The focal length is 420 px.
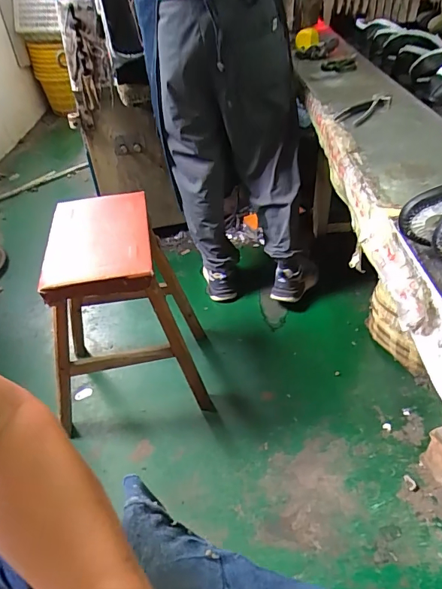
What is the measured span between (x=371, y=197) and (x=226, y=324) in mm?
891

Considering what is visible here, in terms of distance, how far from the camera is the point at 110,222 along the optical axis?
1038 mm

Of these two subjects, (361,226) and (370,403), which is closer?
(361,226)

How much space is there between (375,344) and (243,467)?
0.61 m

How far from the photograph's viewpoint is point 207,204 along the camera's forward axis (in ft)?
4.44

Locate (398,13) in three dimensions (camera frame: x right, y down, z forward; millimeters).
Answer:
(820, -1294, 1954)

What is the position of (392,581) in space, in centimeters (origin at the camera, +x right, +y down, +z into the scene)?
(34.1, 57.0, 84.1)

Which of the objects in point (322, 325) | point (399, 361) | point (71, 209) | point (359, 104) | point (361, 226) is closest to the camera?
point (361, 226)

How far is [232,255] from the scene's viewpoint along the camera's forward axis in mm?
1465

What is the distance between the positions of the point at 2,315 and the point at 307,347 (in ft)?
3.76

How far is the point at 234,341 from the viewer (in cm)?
139.0

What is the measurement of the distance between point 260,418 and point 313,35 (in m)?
1.44

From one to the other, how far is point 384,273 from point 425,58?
968 millimetres

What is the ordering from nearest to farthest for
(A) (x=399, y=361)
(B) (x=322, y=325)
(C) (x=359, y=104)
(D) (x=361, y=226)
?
(D) (x=361, y=226), (C) (x=359, y=104), (A) (x=399, y=361), (B) (x=322, y=325)

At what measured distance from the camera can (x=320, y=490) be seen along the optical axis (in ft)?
3.26

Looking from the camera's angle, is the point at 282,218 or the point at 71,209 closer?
the point at 71,209

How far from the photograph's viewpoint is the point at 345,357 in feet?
4.29

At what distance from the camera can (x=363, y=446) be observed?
107.5 centimetres

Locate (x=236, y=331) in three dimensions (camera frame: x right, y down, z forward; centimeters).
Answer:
(5.2, 12.6, 143.0)

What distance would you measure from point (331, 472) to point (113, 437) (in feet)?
1.84

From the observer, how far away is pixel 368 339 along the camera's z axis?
137.4 cm

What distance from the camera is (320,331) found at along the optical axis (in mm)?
1393

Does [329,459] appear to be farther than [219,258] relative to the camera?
No
